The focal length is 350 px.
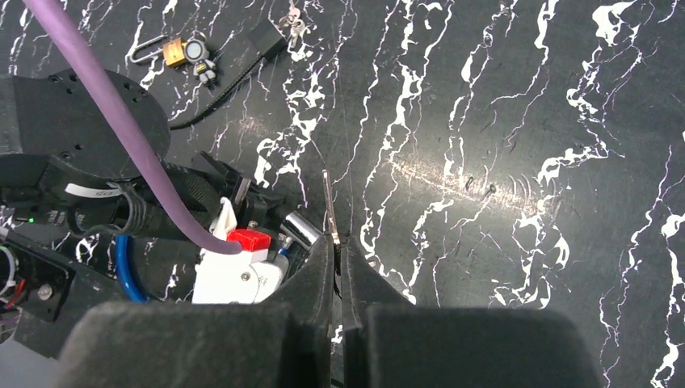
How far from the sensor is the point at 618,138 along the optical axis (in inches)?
12.33

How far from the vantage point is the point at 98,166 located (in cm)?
15.7

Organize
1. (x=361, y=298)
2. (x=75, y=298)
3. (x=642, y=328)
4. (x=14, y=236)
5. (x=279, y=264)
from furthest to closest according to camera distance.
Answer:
(x=14, y=236) → (x=75, y=298) → (x=642, y=328) → (x=279, y=264) → (x=361, y=298)

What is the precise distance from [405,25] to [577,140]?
20.3cm

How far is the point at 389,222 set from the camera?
1.159 feet

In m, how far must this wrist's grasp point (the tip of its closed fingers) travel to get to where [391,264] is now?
0.21

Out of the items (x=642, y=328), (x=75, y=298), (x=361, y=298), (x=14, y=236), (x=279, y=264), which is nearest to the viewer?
(x=361, y=298)

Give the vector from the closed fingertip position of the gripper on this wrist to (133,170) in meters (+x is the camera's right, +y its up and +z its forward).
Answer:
(-0.099, 0.032, 0.018)

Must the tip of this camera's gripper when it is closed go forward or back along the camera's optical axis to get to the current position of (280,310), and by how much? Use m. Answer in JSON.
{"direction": "back", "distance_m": 0.112}

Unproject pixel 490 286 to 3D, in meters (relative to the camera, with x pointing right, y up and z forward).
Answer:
(0.139, -0.083, 0.327)

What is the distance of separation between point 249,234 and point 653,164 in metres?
0.35

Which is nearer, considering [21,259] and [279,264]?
[279,264]

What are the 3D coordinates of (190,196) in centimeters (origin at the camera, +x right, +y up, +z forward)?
(-10.8, 0.1, 24.6)

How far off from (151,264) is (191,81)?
0.22 m

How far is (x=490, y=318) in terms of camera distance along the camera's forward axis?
0.111ft

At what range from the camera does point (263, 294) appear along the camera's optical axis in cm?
20.5

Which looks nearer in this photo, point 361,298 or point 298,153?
point 361,298

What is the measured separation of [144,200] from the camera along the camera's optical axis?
0.733 ft

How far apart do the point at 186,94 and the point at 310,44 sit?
16.3 cm

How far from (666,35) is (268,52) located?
0.38 m

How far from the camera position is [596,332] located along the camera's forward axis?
0.30m

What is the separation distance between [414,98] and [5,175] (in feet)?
1.04

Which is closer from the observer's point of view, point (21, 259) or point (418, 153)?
point (418, 153)

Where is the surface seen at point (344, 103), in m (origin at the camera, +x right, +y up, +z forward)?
(0.002, 0.100, 0.374)

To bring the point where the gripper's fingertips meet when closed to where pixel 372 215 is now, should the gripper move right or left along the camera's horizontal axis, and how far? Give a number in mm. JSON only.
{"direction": "right", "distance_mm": 32}

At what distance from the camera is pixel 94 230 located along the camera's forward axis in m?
0.22

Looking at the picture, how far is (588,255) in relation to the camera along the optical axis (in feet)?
1.02
